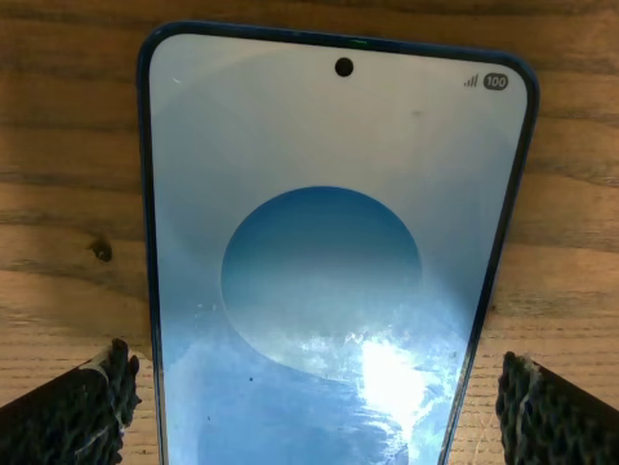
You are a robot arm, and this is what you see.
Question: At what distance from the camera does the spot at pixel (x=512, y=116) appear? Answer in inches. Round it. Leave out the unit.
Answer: 3

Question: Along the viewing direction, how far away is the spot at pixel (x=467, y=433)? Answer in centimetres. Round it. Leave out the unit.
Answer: 12

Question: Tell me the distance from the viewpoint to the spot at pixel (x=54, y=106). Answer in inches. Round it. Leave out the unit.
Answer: 3

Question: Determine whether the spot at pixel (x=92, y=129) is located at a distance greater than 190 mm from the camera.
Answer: no

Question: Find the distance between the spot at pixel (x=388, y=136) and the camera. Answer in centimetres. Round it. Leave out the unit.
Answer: 9

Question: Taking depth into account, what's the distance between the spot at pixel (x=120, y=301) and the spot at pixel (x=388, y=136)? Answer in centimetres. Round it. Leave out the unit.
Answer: 7

